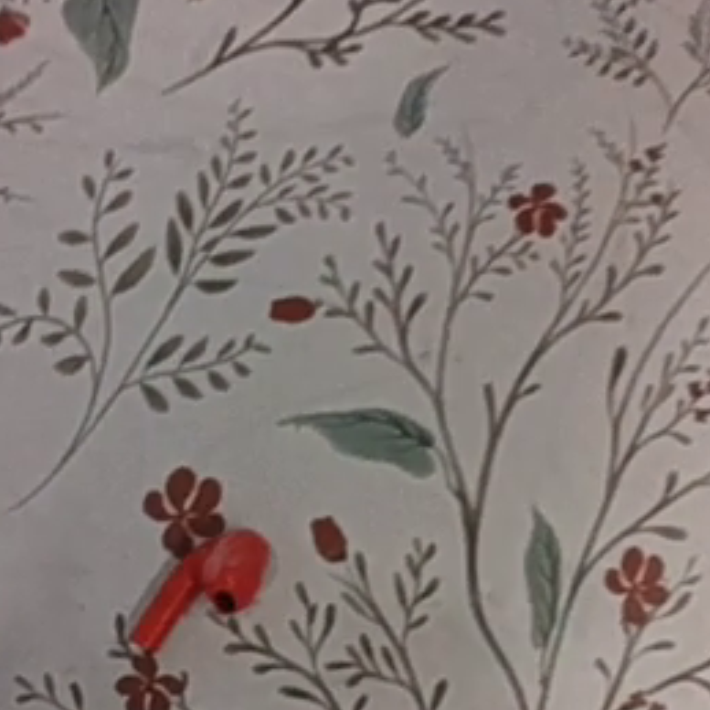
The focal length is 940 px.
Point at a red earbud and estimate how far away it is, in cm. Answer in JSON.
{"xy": [228, 568], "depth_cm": 17.4}
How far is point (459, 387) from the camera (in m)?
0.197
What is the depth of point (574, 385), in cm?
20.2
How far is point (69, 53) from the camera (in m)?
0.198
